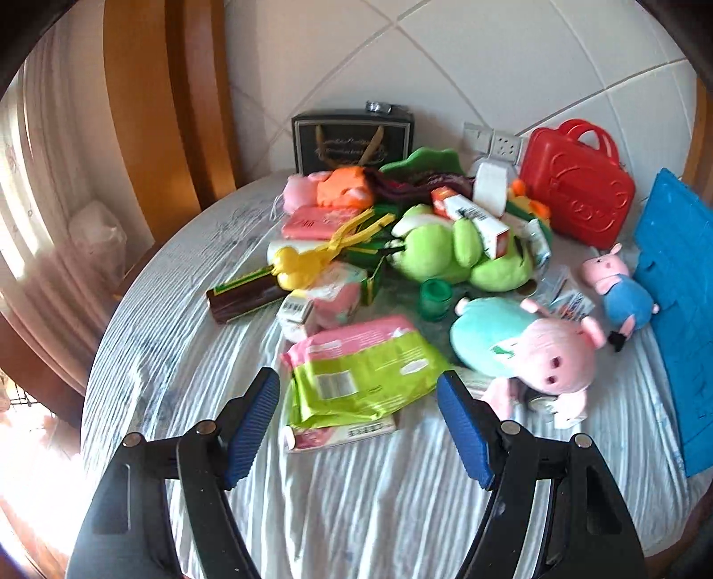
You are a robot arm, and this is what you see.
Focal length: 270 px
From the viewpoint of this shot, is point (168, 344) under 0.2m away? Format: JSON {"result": false}
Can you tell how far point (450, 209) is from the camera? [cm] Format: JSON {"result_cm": 33.5}
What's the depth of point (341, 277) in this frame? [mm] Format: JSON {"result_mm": 337}
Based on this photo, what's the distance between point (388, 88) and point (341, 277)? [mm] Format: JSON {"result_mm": 527}
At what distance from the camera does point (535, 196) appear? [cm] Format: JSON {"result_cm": 47.2}
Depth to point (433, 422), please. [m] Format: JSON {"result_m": 0.256}
